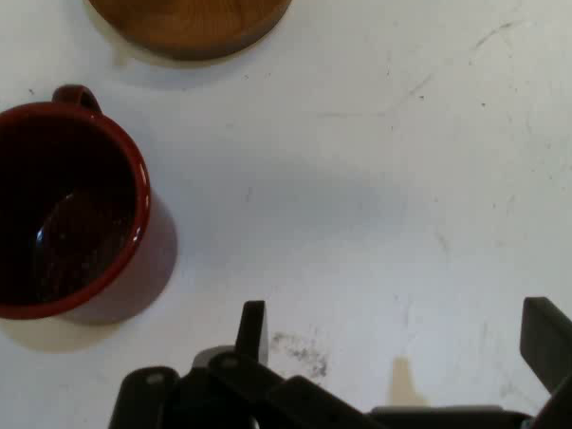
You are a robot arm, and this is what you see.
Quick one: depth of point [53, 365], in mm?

319 millimetres

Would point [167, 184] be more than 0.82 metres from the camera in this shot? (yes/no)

no

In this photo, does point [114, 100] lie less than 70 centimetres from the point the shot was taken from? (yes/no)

yes

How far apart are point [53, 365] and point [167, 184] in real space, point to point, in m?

0.120 metres

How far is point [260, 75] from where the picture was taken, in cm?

36.9 centimetres

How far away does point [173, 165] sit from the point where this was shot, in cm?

35.3 centimetres

